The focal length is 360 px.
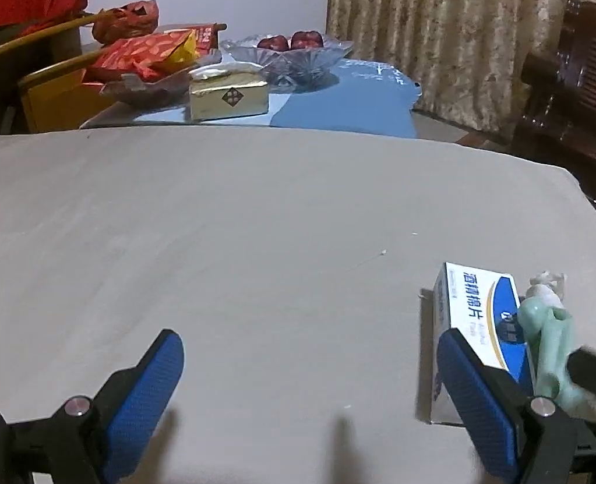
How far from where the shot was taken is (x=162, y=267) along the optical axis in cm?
26.6

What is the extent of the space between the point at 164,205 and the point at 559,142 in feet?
4.14

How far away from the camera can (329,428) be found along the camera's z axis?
0.17 m

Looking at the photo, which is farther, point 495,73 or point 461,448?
point 495,73

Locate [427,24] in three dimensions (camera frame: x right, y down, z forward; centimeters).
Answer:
(77.4, -132.7, 178.6)

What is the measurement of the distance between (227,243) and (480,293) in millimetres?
194

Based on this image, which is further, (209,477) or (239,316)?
(239,316)

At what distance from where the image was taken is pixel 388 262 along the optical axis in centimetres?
27.1

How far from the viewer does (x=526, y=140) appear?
3.489 feet

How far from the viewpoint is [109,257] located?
0.27 metres

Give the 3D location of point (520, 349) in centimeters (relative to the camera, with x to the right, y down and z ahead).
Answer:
(12.6, 6.2, 16.9)

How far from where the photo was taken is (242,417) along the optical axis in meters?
0.18

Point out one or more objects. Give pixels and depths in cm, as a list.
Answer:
- beige-covered table (192, 267): 26.6 cm

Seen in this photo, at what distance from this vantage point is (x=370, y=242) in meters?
0.29

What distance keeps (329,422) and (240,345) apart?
7.3 centimetres

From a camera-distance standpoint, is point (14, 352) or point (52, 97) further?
point (52, 97)

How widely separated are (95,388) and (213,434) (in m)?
0.08

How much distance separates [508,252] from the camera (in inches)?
11.09
